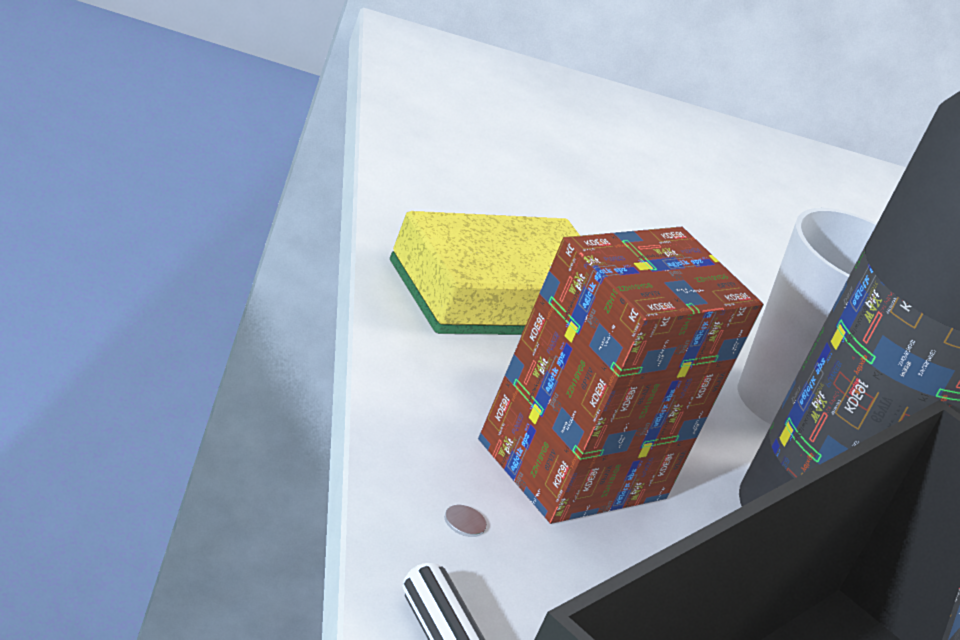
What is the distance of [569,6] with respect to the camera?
1.343m

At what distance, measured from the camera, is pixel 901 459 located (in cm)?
89.4

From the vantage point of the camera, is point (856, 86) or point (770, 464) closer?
point (770, 464)

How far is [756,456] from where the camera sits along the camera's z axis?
0.993m

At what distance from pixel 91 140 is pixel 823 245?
1999 millimetres

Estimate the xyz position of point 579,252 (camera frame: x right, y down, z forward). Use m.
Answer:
(0.046, -0.031, 0.891)

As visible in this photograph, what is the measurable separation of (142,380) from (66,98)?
27.39 inches

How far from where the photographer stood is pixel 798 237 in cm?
102.3

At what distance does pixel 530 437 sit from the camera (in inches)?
36.65

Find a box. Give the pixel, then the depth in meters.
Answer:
(617,370), 0.878 meters

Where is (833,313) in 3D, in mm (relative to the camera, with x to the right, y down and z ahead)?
(173, -3, 940)

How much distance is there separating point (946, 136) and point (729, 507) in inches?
9.12

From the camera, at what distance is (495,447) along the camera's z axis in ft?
3.125

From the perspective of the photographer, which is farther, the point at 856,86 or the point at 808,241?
the point at 856,86

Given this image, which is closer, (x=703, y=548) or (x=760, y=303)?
(x=703, y=548)

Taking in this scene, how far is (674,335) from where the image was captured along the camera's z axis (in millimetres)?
883

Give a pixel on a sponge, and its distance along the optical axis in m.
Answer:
(476, 267), 1.033 m

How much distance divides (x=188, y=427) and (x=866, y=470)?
164.7cm

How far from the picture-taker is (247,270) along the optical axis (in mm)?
2750
